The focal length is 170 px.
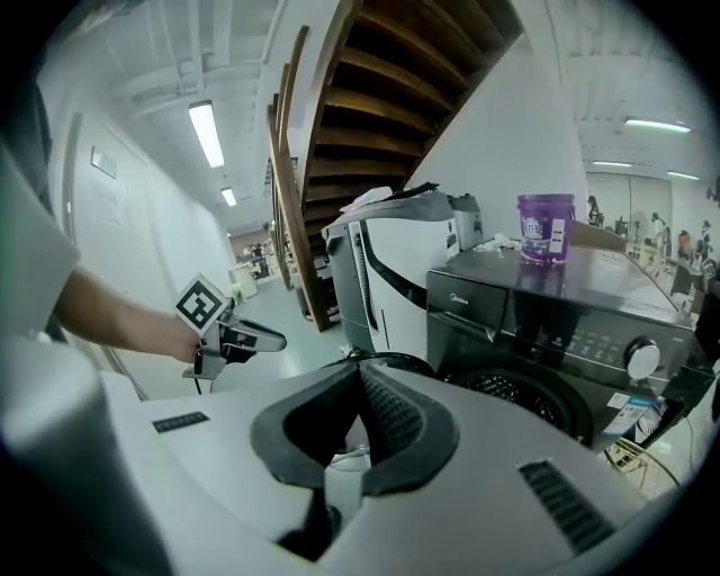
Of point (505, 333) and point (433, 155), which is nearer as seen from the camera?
point (505, 333)

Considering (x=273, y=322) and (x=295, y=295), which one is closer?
(x=273, y=322)

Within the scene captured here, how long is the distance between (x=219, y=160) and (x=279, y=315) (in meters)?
2.264

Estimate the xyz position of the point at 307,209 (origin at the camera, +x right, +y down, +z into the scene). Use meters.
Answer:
(-0.523, -0.735, 1.571)

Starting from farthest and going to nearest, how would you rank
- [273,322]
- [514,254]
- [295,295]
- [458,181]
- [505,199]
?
[295,295] > [273,322] > [458,181] > [505,199] > [514,254]

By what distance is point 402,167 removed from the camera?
5.388 feet

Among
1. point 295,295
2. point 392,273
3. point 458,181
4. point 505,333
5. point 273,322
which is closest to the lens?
point 505,333

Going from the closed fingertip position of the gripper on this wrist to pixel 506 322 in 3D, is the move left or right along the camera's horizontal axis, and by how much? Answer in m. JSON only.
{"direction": "right", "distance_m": 0.286}

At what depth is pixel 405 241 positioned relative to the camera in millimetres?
634

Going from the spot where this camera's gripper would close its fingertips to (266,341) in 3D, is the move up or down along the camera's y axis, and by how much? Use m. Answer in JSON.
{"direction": "down", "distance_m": 0.039}

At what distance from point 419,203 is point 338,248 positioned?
0.458m

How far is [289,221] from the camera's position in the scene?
1.402 m

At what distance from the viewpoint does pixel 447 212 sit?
702mm

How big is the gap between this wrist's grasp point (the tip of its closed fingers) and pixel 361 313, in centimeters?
81.3

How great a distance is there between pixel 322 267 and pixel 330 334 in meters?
0.739

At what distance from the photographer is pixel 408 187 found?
1.774m

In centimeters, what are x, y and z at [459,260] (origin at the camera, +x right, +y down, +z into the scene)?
(28.3, -6.7, 44.3)

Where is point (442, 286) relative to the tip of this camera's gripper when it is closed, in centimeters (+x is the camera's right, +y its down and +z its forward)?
(20.4, -4.7, 27.7)

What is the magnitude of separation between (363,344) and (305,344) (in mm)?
846

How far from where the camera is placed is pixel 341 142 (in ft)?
3.379

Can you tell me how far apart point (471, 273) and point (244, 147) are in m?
3.041

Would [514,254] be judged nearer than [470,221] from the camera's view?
Yes

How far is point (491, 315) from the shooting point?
288mm

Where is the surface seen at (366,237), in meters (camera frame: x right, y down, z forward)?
(0.025, -0.200, 0.724)

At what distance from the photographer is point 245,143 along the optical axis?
5.460 feet

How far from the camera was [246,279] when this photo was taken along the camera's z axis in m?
3.398

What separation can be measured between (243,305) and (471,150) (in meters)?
4.168
